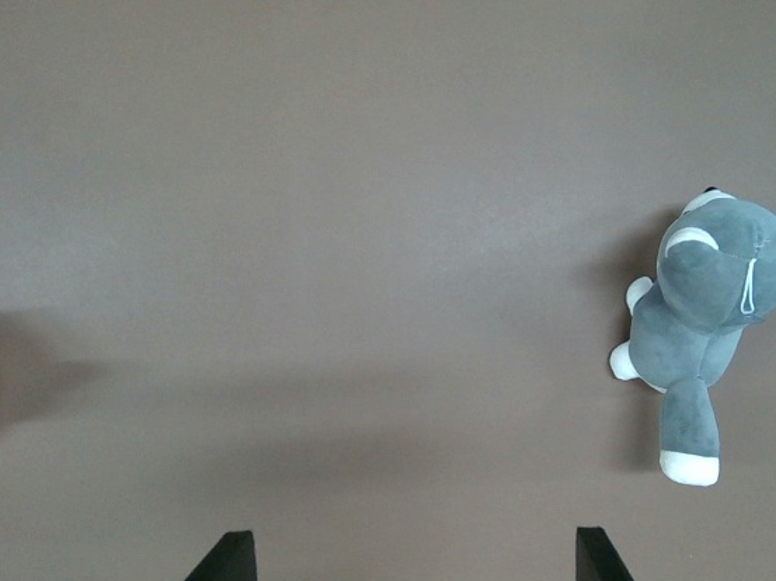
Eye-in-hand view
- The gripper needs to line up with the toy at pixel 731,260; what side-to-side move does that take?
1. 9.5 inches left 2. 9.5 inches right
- 2.
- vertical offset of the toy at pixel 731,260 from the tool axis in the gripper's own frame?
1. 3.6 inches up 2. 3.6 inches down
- 1.
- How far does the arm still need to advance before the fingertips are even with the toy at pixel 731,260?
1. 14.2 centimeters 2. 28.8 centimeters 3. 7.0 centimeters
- 2.
